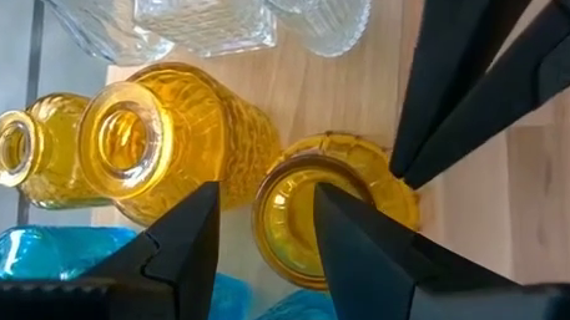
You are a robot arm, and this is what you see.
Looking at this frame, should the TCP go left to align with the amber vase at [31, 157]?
yep

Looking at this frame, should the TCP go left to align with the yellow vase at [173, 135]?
yep

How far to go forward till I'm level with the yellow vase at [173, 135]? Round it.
Still 4 centimeters.

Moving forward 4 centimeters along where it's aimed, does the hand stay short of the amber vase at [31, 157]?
yep

